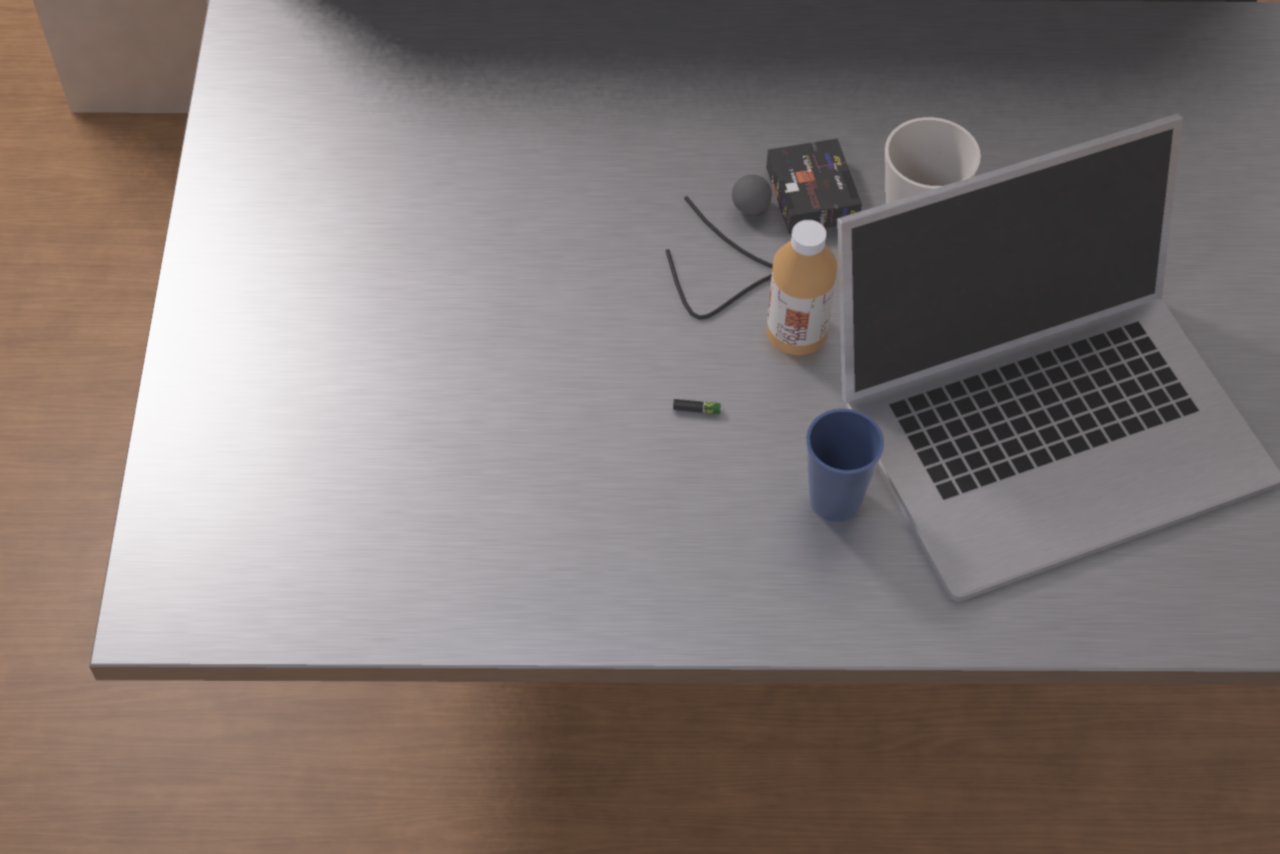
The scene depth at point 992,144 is 6.5 ft.
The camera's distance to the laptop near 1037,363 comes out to 5.9 ft.
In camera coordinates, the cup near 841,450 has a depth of 5.6 ft.
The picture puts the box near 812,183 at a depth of 6.2 ft.
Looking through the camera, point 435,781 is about 7.7 ft away.
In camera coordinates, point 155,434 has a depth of 5.8 ft.
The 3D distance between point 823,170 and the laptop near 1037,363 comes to 1.0 ft.
